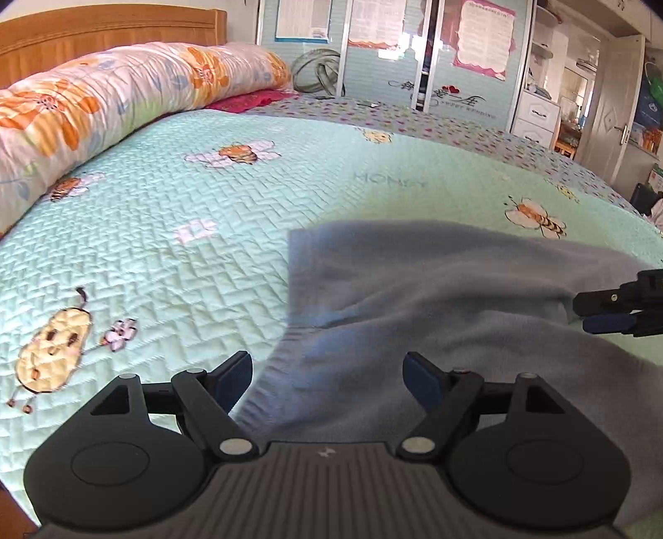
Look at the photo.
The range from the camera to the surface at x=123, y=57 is 452 millimeters.
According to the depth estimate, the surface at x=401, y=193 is 461 millimeters from the camera.
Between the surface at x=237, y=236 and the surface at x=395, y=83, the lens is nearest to the surface at x=237, y=236.
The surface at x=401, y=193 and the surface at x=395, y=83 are 2059 millimeters apart.
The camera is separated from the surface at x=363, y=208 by 407 millimeters.
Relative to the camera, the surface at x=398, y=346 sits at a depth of 209 millimeters.
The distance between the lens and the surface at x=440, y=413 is 70 millimeters.
